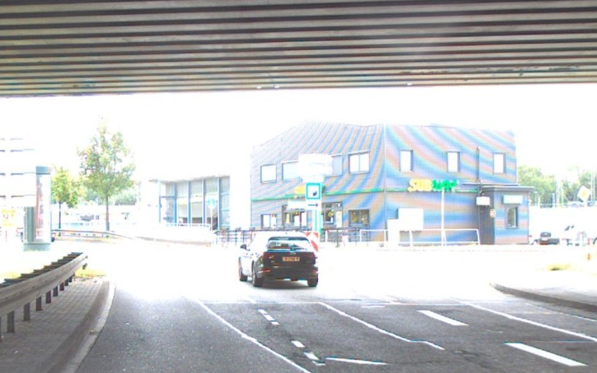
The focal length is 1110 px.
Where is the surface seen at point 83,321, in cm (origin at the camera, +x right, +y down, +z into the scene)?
(-343, 205, 1746)

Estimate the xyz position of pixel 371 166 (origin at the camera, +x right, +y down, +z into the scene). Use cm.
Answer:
(454, -117, 7053)

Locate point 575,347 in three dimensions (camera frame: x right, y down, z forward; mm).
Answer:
(3956, 2200, 16124)

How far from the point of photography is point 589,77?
28477mm

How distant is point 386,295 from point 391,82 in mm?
5466

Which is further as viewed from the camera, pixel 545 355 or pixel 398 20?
pixel 398 20

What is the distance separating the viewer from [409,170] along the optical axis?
230ft

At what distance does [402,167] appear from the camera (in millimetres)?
74843

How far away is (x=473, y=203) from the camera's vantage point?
72456mm

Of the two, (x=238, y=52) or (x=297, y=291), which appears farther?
(x=297, y=291)

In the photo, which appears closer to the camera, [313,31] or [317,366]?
[317,366]

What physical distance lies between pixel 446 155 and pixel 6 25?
53554 millimetres

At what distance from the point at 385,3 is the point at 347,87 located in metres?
10.2

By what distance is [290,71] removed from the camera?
26740 mm

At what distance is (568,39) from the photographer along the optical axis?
2321 centimetres

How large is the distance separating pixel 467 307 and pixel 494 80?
7549 millimetres

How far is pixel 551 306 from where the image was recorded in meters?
24.4

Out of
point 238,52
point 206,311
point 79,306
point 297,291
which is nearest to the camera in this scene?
point 79,306

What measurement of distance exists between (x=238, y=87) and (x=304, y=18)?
927 cm

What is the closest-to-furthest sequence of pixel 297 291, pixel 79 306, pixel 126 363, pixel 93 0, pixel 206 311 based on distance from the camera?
pixel 126 363, pixel 93 0, pixel 79 306, pixel 206 311, pixel 297 291

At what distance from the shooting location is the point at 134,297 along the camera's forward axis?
84.9ft

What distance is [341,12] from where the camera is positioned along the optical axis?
19.6 metres

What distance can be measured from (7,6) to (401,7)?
668cm
